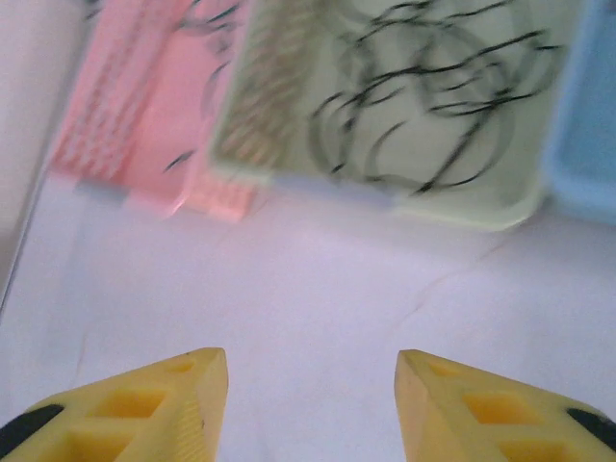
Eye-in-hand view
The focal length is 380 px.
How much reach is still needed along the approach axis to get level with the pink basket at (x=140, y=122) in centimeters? 38 cm.
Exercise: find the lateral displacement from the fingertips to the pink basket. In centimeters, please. Left 20 cm.
